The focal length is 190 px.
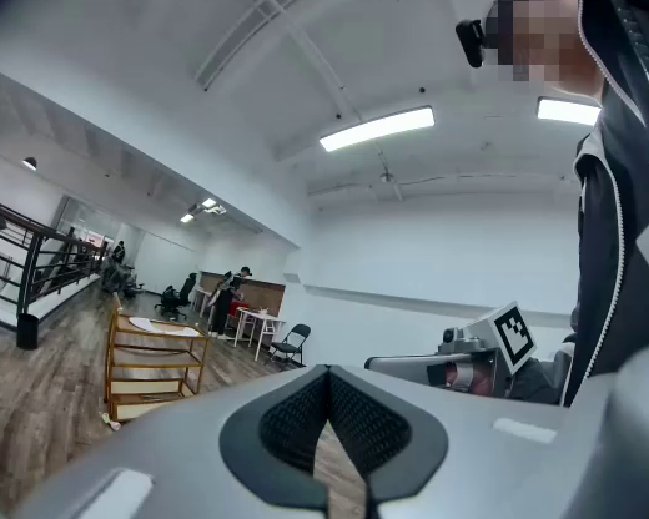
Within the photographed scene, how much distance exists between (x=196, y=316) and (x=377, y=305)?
16.133 ft

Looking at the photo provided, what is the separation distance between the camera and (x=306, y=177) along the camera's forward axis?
335.2 centimetres

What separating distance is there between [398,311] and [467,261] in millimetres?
1130

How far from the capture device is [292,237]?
3.31m

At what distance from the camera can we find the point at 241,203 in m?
2.50

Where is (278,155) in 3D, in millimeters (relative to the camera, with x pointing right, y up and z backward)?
(-753, 1746, -2903)

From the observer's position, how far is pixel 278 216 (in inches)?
120.47

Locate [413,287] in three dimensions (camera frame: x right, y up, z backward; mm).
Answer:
(1196, -365, -2348)

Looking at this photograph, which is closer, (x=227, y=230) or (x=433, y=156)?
(x=433, y=156)

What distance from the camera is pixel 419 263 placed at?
7.899 feet

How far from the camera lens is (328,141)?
194.3 cm

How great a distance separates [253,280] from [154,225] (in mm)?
4248

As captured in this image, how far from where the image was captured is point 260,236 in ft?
15.95

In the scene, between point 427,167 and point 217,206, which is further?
point 217,206

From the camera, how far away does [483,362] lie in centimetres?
14.4

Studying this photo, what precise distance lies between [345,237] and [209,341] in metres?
2.57

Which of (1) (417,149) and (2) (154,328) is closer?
(2) (154,328)

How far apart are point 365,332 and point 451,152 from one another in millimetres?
2766

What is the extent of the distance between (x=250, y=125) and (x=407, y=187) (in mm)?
2606

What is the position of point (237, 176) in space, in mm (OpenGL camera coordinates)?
(-1225, 1195, -2444)

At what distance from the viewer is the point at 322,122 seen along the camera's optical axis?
2.30 m

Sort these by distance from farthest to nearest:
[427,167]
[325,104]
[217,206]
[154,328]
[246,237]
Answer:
[246,237] → [217,206] → [427,167] → [325,104] → [154,328]

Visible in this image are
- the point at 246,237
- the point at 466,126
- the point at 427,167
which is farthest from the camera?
the point at 246,237
